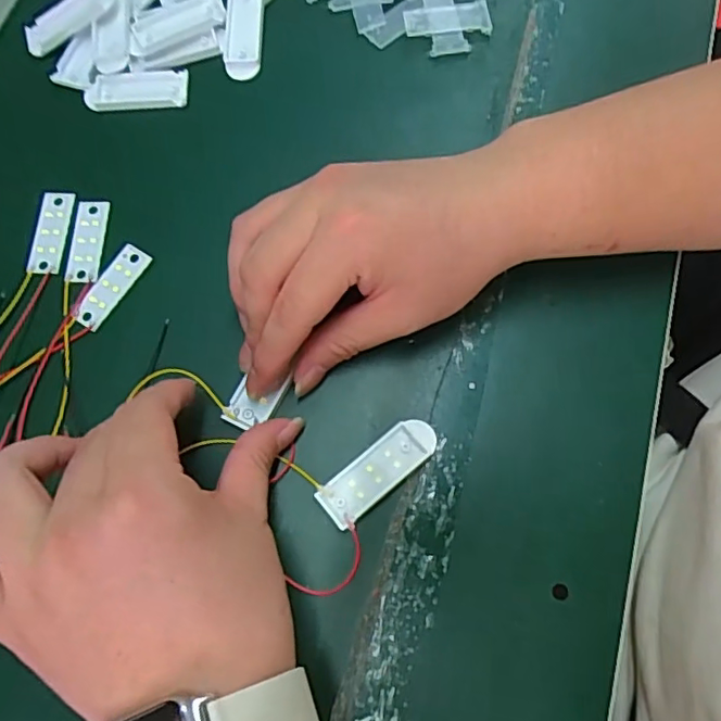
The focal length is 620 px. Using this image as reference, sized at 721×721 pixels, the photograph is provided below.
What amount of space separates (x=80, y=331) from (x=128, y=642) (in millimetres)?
164

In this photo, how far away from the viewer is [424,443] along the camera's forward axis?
0.272m

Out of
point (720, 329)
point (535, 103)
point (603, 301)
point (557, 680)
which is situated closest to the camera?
point (557, 680)

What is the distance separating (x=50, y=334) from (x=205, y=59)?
0.176m

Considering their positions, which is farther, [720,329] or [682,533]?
[720,329]

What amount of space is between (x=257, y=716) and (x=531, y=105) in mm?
308

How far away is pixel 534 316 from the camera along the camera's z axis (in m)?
0.295

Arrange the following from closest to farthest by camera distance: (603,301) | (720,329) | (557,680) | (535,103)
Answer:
(557,680) < (603,301) < (535,103) < (720,329)

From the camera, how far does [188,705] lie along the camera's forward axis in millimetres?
179

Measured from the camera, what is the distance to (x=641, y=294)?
0.948ft

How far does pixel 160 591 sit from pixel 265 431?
0.087 meters

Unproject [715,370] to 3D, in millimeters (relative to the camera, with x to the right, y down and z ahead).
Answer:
(194, 6, 336)

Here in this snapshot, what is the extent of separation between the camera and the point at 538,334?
11.50 inches

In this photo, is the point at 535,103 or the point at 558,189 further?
the point at 535,103

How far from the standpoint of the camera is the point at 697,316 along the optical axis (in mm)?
422

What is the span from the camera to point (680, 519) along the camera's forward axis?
26.8cm

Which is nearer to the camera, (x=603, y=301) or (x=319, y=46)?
(x=603, y=301)

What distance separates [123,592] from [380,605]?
0.363ft

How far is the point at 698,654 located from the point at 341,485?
149 mm

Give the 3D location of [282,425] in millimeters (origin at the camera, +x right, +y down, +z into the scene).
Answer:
(-34, 28, 268)

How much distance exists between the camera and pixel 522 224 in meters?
0.254

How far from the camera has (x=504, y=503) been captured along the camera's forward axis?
0.876 ft

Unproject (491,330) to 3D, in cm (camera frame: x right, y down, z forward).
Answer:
(6.2, -1.4, 29.3)
